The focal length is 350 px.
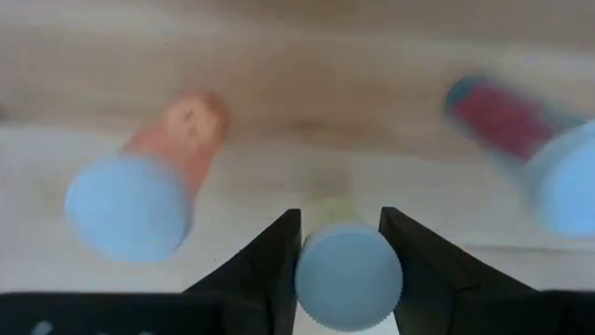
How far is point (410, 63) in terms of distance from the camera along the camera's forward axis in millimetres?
120

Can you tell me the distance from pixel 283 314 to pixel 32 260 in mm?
141

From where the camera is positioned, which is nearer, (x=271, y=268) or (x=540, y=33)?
(x=271, y=268)

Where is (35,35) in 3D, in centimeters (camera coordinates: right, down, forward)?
(-8.6, -4.3, 11.4)

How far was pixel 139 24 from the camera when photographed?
0.369ft

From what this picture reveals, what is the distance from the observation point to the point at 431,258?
0.071m

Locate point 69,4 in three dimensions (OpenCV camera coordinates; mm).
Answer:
(-72, -52, 109)

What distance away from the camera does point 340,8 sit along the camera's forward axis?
11.1 cm

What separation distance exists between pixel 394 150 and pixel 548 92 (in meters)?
0.060

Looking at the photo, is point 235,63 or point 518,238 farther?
point 518,238

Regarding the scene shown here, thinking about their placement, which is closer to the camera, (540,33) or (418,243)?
(418,243)

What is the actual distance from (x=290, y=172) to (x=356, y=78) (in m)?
0.045

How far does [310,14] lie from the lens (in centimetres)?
11.2

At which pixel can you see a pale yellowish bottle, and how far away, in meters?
(349,275), 0.079 meters

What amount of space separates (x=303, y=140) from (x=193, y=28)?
2.14 inches

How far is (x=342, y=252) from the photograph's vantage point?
79mm

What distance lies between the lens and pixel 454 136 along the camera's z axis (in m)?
0.133

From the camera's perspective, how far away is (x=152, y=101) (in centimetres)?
12.4
